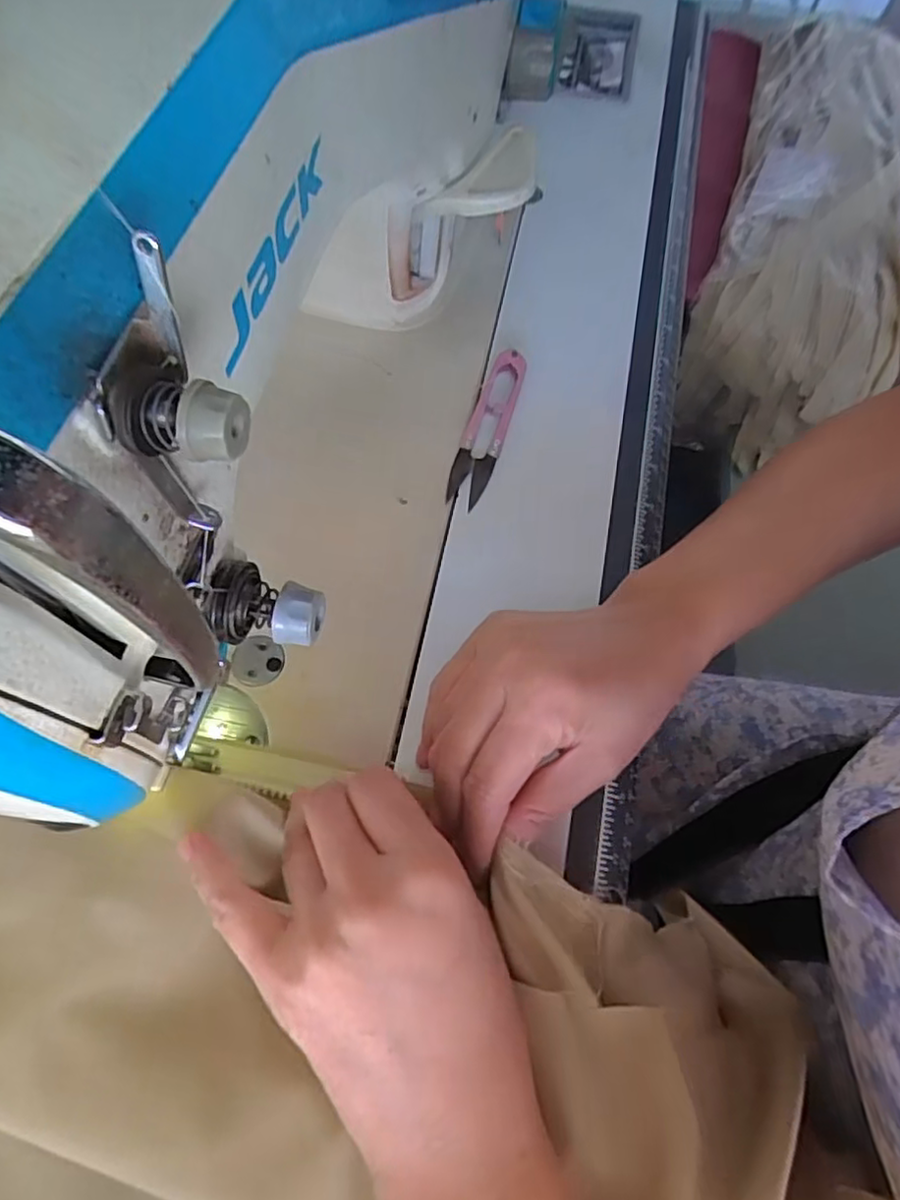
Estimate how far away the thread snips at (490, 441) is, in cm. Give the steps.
Edges: (508, 350), (450, 503)
True span ~ 9.0 cm
Span in pixels = sqrt((508 - 450)**2 + (503 - 350)**2) = 164 px
Focal length ~ 650 px
Depth = focal length * true span / span in pixels = 650 * 9.0 / 164 = 35.7 cm
